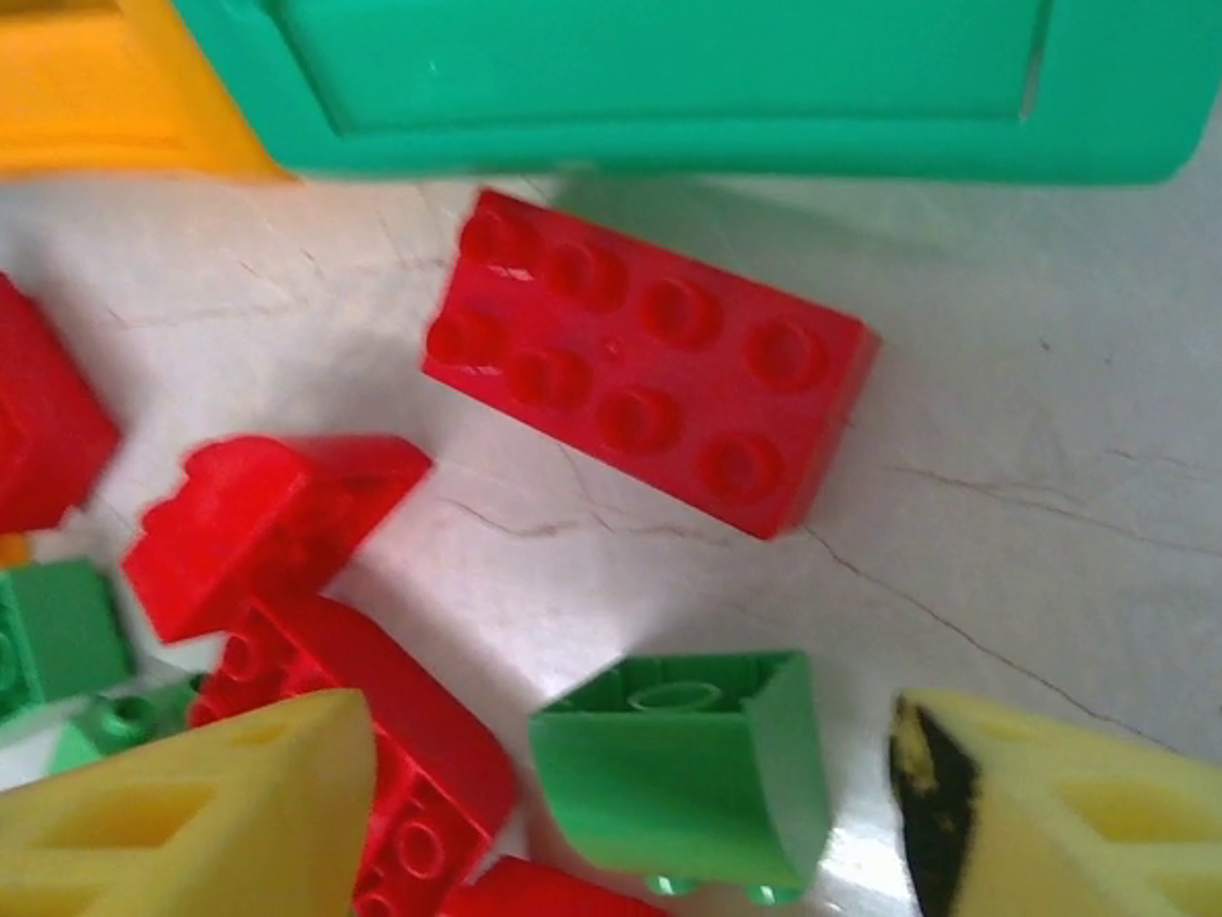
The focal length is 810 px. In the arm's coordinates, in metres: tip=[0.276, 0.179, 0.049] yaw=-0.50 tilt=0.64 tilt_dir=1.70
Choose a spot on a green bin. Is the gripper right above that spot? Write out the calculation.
Green bin: at (668, 54)
Where the gripper would land: (658, 710)
Error right in the image ~ 0.008 m
Error up in the image ~ 0.076 m
Image right, in the arm's axes = (cos(yaw), sin(yaw)) = (cos(-0.50), sin(-0.50)) = (0.878, -0.479)
Image up, in the arm's axes = (-sin(yaw), cos(yaw)) = (0.479, 0.878)
Move = error right * image right + error up * image up = 0.008 * (0.878, -0.479) + 0.076 * (0.479, 0.878) = (0.043, 0.063) m
New position = tip + move = (0.276, 0.179) + (0.043, 0.063) = (0.319, 0.242) m
Distance to move = sqrt(0.043**2 + 0.063**2) = 0.076 m
Lined up (within 0.02 m)? 0.076 >= 0.02, so no
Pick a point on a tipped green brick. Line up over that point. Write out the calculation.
Tipped green brick: at (679, 765)
Where the gripper would land: (658, 710)
Error right in the image ~ 0.002 m
Error up in the image ~ -0.007 m
Image right, in the arm's axes = (cos(yaw), sin(yaw)) = (cos(-0.50), sin(-0.50)) = (0.878, -0.479)
Image up, in the arm's axes = (-sin(yaw), cos(yaw)) = (0.479, 0.878)
Move = error right * image right + error up * image up = 0.002 * (0.878, -0.479) + (-0.007) * (0.479, 0.878) = (-0.002, -0.007) m
New position = tip + move = (0.276, 0.179) + (-0.002, -0.007) = (0.274, 0.172) m
Distance to move = sqrt((-0.002)**2 + (-0.007)**2) = 0.007 m
Already lined up (within 0.02 m)? 0.007 < 0.02, so yes
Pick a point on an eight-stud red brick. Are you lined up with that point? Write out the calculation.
Eight-stud red brick: at (648, 363)
Where the gripper would land: (658, 710)
Error right in the image ~ -0.005 m
Error up in the image ~ 0.044 m
Image right, in the arm's axes = (cos(yaw), sin(yaw)) = (cos(-0.50), sin(-0.50)) = (0.878, -0.479)
Image up, in the arm's axes = (-sin(yaw), cos(yaw)) = (0.479, 0.878)
Move = error right * image right + error up * image up = -0.005 * (0.878, -0.479) + 0.044 * (0.479, 0.878) = (0.017, 0.041) m
New position = tip + move = (0.276, 0.179) + (0.017, 0.041) = (0.293, 0.220) m
Distance to move = sqrt(0.017**2 + 0.041**2) = 0.044 m
Lined up (within 0.02 m)? 0.044 >= 0.02, so no
